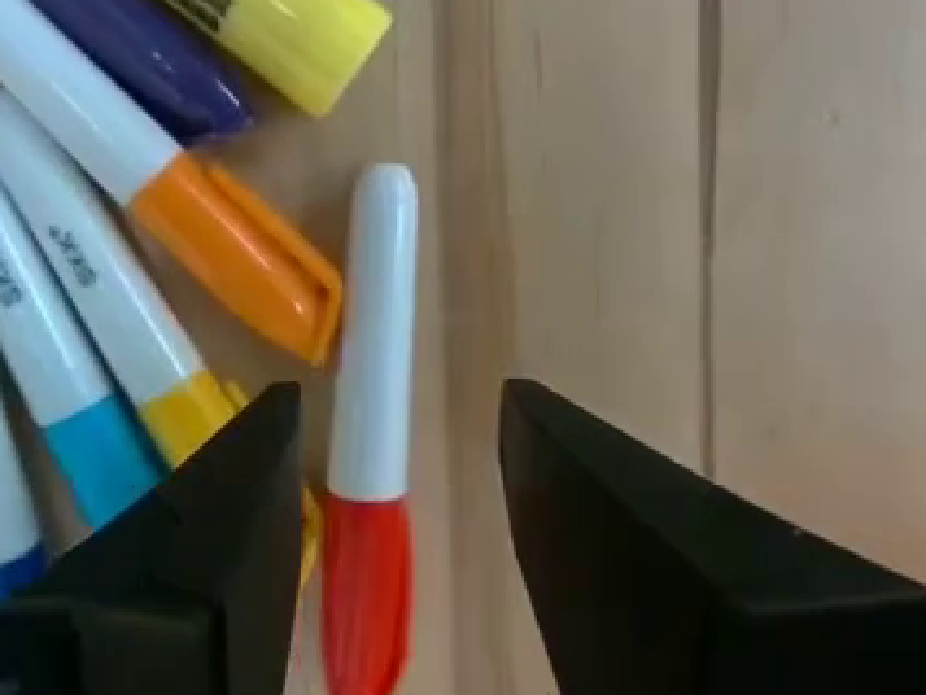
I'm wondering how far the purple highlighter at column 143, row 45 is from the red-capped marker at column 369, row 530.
about 8.0 cm
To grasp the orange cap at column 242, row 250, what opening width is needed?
about 1.5 cm
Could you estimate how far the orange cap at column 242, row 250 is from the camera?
about 12.6 cm
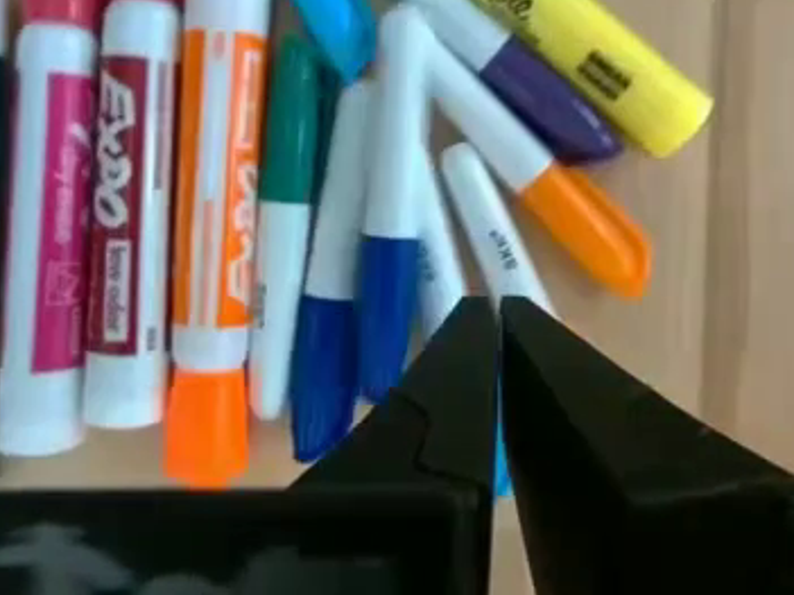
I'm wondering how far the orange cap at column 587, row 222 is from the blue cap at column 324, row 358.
about 6.9 cm
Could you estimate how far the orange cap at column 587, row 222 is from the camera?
about 17.7 cm
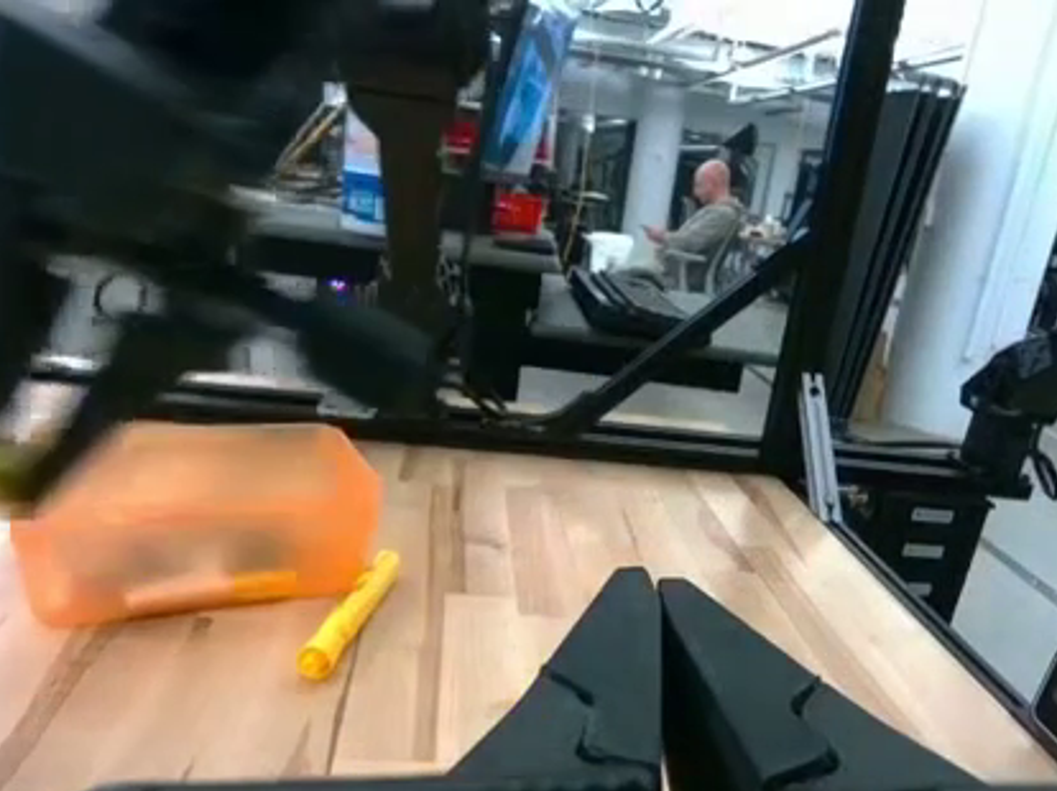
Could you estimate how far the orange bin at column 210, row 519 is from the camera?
about 42.9 cm
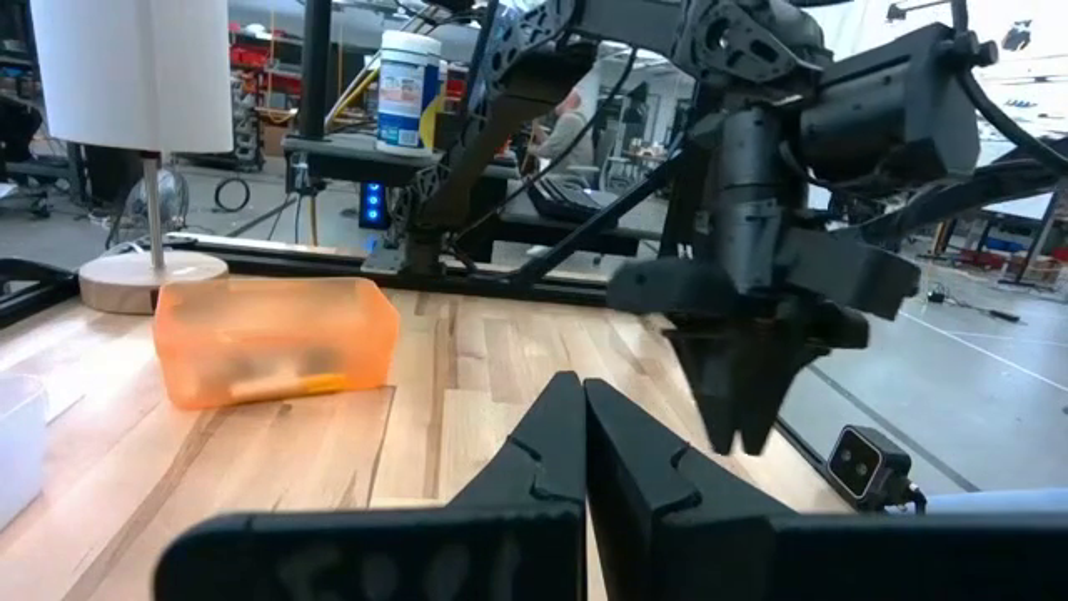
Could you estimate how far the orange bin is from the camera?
about 42.0 cm
